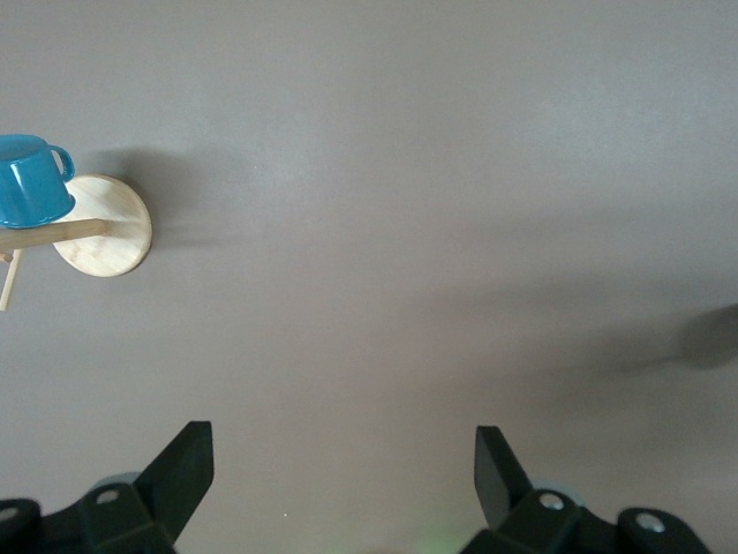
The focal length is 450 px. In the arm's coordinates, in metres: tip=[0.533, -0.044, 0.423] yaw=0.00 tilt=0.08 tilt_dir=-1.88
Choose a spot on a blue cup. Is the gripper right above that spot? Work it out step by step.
Blue cup: pixel (35, 196)
Going straight down, the gripper lands at: (372, 277)
Error right in the image ≈ -0.325 m
Error up in the image ≈ 0.108 m
Image right, in the arm's axes = (cos(yaw), sin(yaw)) = (cos(0.00), sin(0.00)) = (1.000, 0.000)
Image up, in the arm's axes = (-sin(yaw), cos(yaw)) = (0.000, 1.000)
Move = error right * image right + error up * image up = -0.325 * (1.000, 0.000) + 0.108 * (0.000, 1.000) = (-0.325, 0.108) m
Goal = tip + move = (0.533, -0.044) + (-0.325, 0.108) = (0.208, 0.064) m
Distance to move = sqrt((-0.325)^2 + 0.108^2) = 0.342 m
Lined up (within 0.02 m)? 0.342 >= 0.02, so no
